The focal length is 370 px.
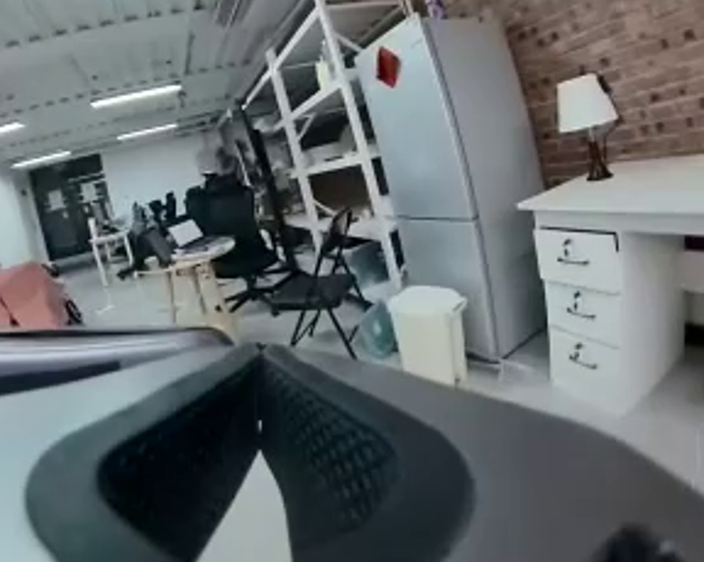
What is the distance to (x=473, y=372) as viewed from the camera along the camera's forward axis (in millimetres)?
1717

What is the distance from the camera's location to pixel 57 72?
2884mm

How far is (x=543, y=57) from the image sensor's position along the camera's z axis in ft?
4.851

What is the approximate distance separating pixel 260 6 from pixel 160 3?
1.016 metres

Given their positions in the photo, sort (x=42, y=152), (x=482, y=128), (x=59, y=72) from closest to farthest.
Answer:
(x=482, y=128), (x=59, y=72), (x=42, y=152)

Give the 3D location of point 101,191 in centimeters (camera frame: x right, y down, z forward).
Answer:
(-344.2, -107.9, 427.0)

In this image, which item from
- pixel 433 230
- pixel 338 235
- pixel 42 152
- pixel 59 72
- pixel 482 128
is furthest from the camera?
pixel 42 152

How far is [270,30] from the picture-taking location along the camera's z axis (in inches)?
132.18

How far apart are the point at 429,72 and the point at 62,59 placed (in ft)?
12.983

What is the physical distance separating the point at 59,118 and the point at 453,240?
5052mm

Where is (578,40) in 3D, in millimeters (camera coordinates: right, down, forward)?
(1033, -930, 1310)

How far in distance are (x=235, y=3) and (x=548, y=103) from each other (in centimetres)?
262.0

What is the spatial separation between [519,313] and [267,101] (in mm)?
3265

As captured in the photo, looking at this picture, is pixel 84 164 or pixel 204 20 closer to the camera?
pixel 204 20

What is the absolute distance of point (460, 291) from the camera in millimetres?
1747

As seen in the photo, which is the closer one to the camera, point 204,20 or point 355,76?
point 355,76

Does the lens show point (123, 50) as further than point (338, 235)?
Yes

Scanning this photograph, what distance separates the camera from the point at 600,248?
1085 millimetres

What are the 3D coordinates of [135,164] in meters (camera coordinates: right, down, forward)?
(-2.848, -1.432, 4.175)

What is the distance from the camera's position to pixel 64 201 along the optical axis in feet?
13.323

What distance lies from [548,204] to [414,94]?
2.321 ft

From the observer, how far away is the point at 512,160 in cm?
160.3

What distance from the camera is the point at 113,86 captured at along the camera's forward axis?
3.736 metres
